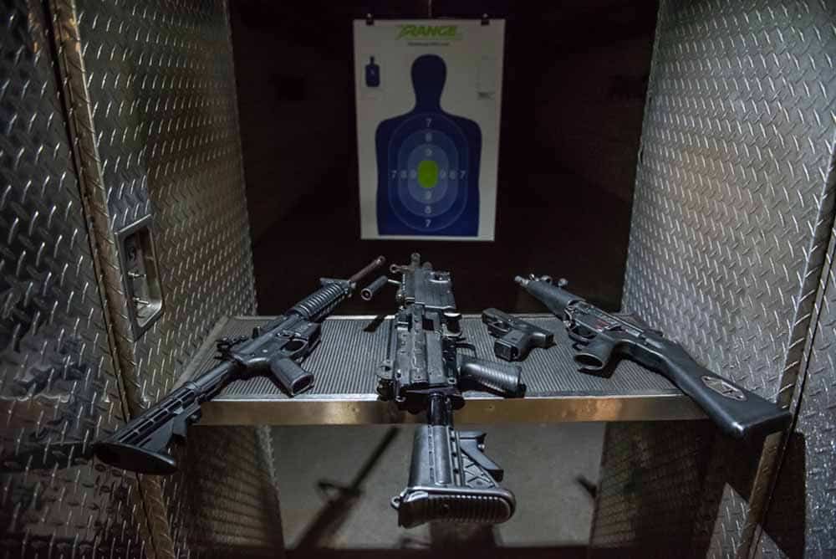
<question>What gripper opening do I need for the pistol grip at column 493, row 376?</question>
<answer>Just about 4.7 centimeters.</answer>
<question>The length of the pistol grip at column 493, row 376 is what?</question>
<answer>About 11.2 centimeters.</answer>
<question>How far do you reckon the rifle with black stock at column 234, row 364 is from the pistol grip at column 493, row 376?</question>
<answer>Around 43.4 centimeters, point to point.</answer>
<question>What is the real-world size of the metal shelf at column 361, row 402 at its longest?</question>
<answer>Roughly 84.9 centimeters at its longest.</answer>
